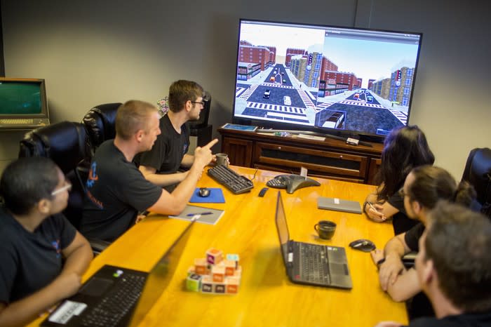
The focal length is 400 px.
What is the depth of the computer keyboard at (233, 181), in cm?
247.9
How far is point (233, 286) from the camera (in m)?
1.39
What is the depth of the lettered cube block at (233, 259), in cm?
146.4
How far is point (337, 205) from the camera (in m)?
2.29
